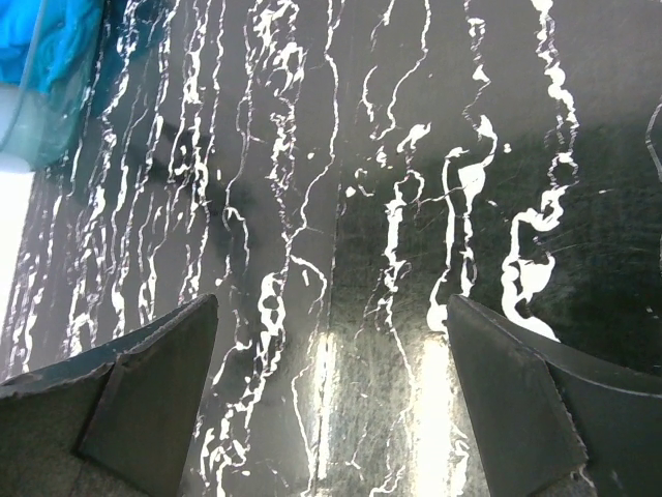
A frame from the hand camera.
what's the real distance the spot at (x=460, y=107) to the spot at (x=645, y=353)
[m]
0.15 meters
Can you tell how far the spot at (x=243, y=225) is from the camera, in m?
0.32 meters
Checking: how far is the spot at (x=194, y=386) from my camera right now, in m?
0.13 meters
